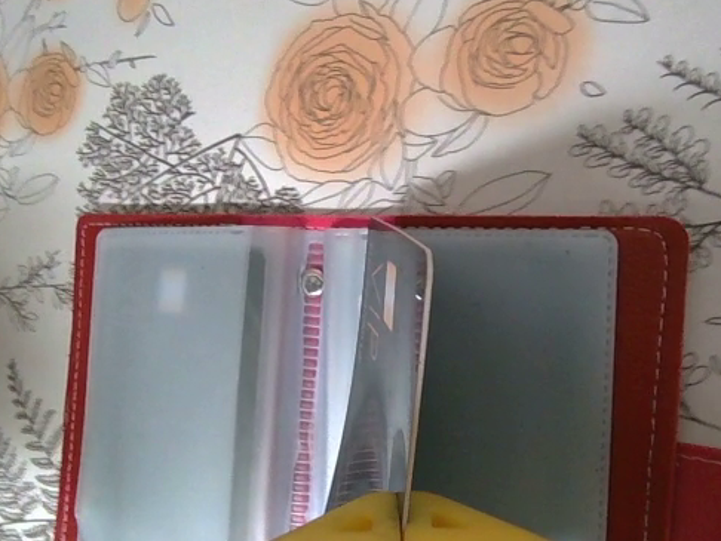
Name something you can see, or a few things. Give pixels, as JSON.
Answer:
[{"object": "clear sleeve", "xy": [392, 368]}]

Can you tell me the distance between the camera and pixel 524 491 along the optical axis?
0.109 meters

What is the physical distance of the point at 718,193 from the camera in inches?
4.02

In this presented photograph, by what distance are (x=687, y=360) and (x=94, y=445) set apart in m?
0.149

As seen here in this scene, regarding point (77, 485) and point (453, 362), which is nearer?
point (453, 362)

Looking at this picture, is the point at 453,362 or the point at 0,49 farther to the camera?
the point at 0,49

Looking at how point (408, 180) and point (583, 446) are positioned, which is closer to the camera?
point (583, 446)

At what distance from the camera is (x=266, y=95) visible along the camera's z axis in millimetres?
151

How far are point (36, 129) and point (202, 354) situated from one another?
4.15 inches

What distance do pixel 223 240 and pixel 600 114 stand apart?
89 mm

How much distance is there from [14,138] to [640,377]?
0.201m

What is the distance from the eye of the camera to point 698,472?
99mm

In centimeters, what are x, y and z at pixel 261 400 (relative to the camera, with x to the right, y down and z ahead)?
(-2.3, 3.1, 13.6)

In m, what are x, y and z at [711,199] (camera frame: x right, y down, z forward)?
(0.064, -0.013, 0.103)

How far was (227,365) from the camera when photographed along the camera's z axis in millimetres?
139

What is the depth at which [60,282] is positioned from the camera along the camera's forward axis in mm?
183

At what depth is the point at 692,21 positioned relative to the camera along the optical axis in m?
0.106

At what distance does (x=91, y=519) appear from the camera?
0.528 feet
